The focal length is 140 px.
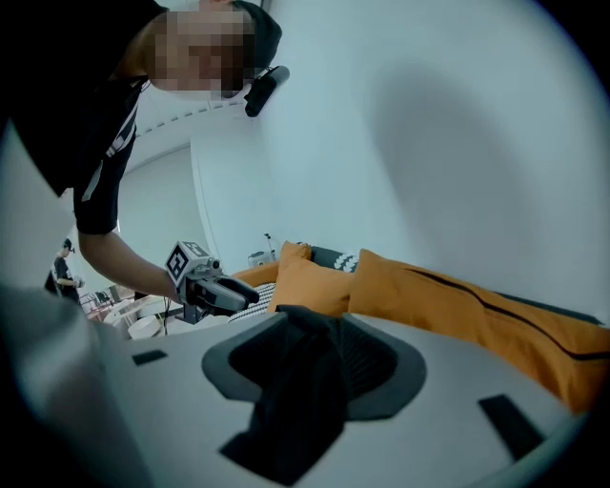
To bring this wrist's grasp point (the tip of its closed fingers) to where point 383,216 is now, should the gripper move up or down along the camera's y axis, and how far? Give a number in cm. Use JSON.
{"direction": "up", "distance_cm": 12.3}

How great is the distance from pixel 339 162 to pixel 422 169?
0.292 meters

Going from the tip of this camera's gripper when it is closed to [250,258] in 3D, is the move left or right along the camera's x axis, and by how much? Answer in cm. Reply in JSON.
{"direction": "left", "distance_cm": 81.7}

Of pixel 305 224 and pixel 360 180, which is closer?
pixel 360 180

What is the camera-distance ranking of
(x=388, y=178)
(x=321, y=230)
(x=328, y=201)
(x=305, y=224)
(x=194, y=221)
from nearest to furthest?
1. (x=388, y=178)
2. (x=328, y=201)
3. (x=321, y=230)
4. (x=305, y=224)
5. (x=194, y=221)

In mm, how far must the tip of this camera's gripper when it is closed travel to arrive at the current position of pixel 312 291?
314

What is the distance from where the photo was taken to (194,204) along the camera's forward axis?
1705 millimetres

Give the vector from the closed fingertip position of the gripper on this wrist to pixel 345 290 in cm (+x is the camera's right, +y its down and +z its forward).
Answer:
(8.5, 5.3, 21.0)

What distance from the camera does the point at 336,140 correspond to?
16.36 inches

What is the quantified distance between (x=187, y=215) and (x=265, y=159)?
138.1cm

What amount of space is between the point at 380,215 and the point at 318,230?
40.8 centimetres

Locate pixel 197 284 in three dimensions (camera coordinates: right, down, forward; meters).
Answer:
(-0.213, 0.076, 0.225)

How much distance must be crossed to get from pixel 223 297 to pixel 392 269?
11.52 inches

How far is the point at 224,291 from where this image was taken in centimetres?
23.4

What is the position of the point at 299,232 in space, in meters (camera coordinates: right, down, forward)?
(-0.081, -0.083, 1.008)

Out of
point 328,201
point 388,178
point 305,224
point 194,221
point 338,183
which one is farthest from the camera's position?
point 194,221

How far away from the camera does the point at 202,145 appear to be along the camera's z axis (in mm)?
1563

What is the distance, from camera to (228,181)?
175.4 cm

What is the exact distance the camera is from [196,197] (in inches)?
64.39

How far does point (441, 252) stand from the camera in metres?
0.220

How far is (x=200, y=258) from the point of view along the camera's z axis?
0.248m

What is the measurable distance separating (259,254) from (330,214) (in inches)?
60.10

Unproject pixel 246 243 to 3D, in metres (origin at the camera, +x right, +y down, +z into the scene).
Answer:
(-0.903, -0.005, 1.907)

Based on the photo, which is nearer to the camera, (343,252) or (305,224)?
(343,252)

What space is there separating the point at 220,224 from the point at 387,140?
6.781 feet

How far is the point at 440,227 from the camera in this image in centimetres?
21.3

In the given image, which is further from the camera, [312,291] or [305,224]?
[305,224]
